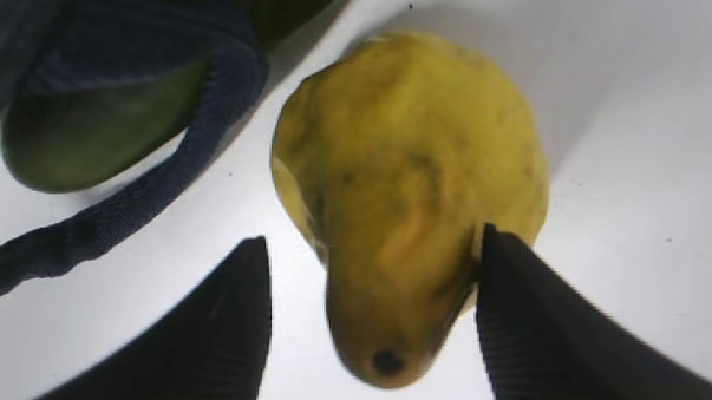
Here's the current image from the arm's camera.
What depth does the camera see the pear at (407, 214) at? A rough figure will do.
~11 centimeters

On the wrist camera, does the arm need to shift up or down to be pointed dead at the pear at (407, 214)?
Up

